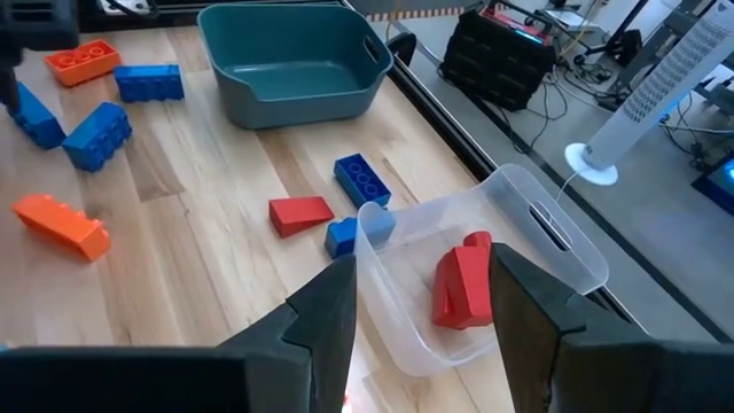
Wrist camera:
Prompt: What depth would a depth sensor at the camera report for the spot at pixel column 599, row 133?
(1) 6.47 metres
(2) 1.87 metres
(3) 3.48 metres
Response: (2)

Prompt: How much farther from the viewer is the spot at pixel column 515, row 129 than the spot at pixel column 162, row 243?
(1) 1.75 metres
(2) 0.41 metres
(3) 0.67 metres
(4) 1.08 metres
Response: (1)

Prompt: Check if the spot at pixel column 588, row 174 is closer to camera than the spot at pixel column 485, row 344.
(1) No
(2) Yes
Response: (1)

